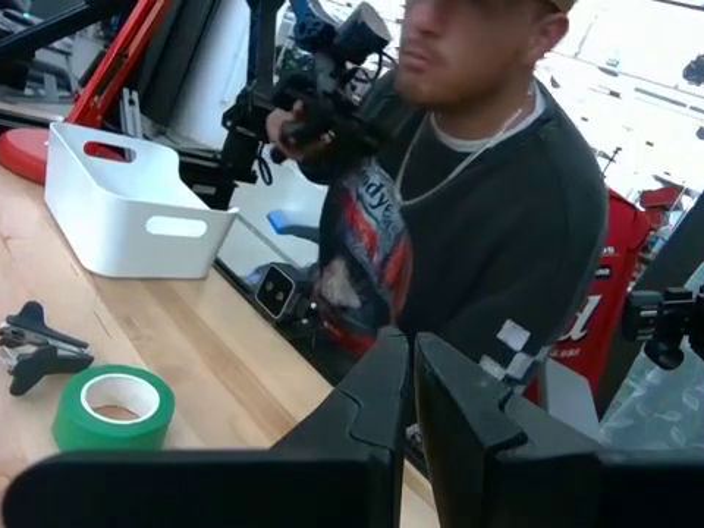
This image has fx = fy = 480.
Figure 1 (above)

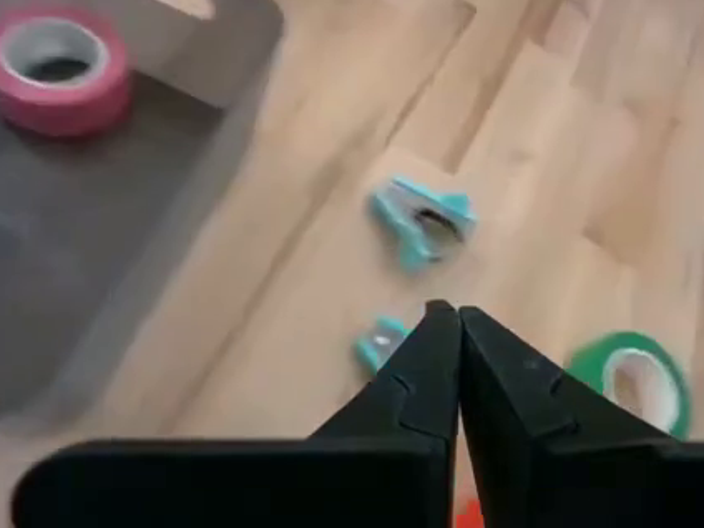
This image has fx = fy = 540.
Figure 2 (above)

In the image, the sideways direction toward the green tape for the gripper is right.
